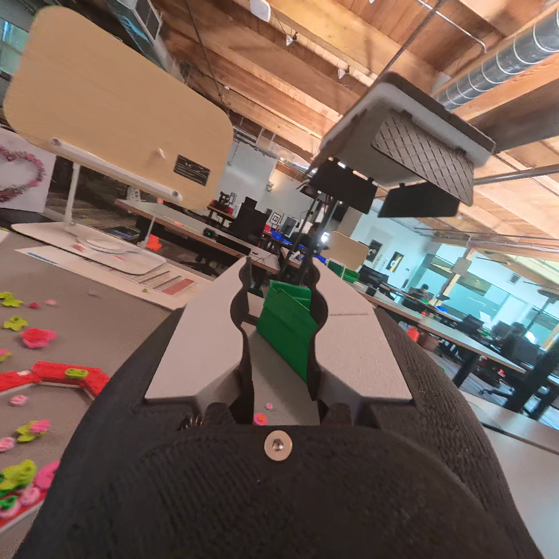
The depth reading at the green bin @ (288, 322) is 0.40 m.
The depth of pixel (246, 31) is 3.67 m.
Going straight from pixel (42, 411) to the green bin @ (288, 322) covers 0.30 m.
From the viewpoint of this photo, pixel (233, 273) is 0.12 m away.
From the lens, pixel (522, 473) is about 0.44 m away.
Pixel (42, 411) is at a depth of 0.18 m.
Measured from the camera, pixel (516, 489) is 0.37 m away.
